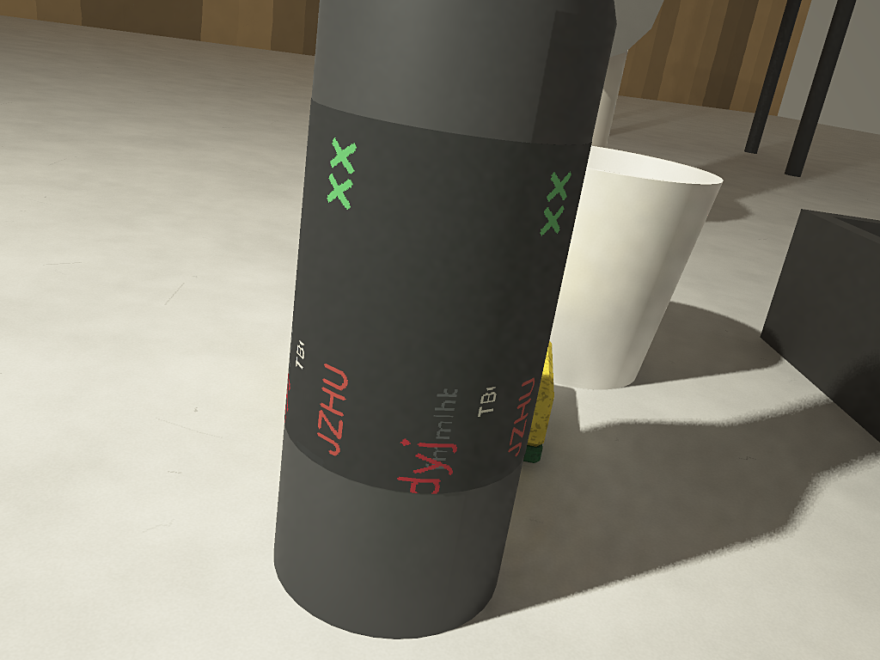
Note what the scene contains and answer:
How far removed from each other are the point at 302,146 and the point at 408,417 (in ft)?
2.40

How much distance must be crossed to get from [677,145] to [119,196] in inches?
52.38

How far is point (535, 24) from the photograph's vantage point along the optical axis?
0.13 meters

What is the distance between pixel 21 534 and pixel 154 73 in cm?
135.9

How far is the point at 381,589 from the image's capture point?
170mm

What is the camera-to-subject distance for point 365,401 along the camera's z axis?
155 mm

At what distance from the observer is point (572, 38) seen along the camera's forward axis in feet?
0.44

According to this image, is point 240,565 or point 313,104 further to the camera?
point 240,565

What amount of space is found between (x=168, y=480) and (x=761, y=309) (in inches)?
15.62

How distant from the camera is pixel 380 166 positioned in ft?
0.46

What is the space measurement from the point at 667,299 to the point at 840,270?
0.348 feet

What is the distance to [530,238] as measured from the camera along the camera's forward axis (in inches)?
5.79

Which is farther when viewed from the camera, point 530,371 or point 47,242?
point 47,242

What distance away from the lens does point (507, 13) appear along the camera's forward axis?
0.13 m

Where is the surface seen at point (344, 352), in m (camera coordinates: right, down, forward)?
(-0.020, 0.005, 0.154)

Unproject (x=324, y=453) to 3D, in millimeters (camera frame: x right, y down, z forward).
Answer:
(-25, 27, 164)

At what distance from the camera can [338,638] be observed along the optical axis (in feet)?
0.57

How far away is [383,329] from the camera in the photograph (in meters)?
0.15

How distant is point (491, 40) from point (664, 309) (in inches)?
8.69

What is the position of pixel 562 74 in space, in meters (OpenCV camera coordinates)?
(0.022, -0.046, 0.136)

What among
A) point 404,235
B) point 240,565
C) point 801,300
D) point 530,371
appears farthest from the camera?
point 801,300

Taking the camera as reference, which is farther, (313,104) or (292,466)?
(292,466)

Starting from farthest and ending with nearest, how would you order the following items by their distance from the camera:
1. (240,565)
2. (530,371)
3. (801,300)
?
(801,300)
(240,565)
(530,371)
